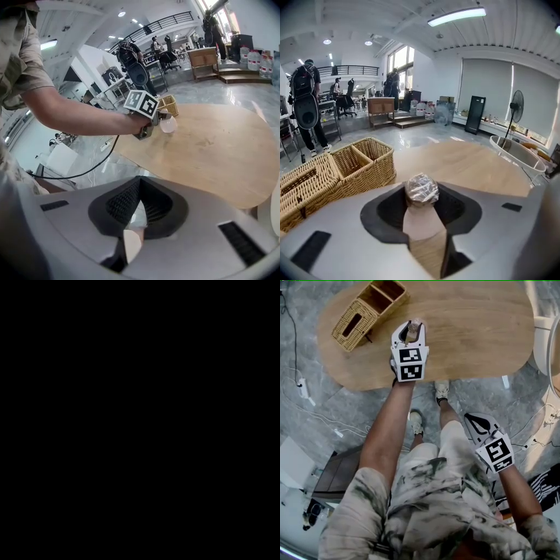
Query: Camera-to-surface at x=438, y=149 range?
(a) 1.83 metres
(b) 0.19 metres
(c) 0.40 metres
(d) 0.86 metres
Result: c
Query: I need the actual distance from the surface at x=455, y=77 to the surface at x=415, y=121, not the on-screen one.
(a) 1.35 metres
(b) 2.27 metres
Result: b
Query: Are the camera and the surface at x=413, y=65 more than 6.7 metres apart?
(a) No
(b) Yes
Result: a
